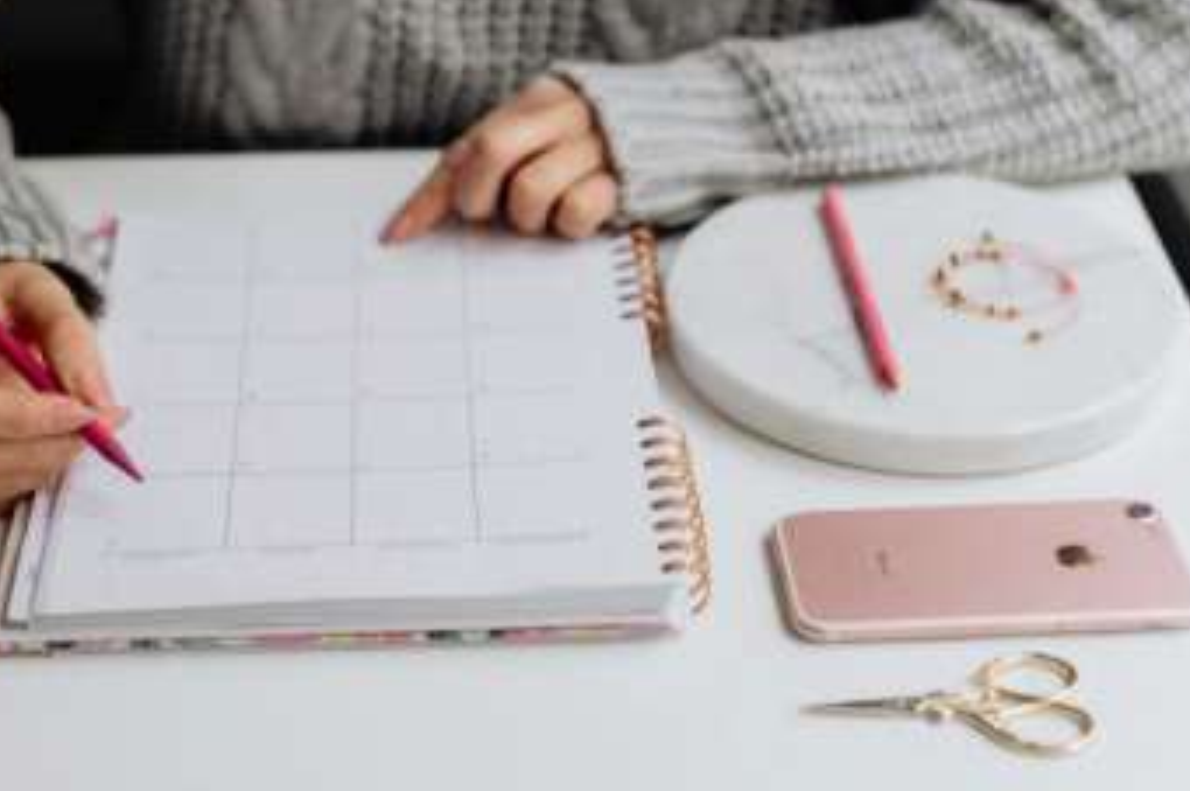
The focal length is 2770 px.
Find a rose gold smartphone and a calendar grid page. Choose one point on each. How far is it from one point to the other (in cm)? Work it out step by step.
Rose gold smartphone: at (981, 572), depth ≈ 89.0 cm
Calendar grid page: at (355, 421), depth ≈ 94.0 cm
Difference across the image ≈ 20.9 cm
Depth difference = 94.0 - 89.0 = 5.0 cm
Total distance = √(difference across the image² + depth difference²) = √(20.9² + 5.0²) = 21.5 cm
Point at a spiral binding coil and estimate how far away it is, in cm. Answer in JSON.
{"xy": [677, 505], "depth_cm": 91.0}
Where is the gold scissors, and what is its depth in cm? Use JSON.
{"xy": [999, 705], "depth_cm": 84.9}
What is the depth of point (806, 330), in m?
0.974
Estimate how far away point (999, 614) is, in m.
0.875
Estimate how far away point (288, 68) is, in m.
1.149
